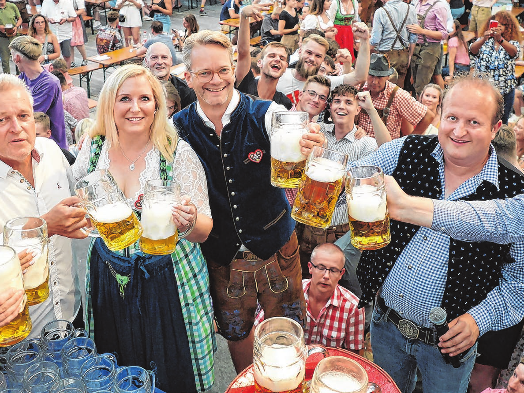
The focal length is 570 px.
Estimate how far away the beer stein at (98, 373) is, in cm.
158.6
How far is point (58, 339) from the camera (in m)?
1.738
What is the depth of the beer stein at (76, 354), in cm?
162.3
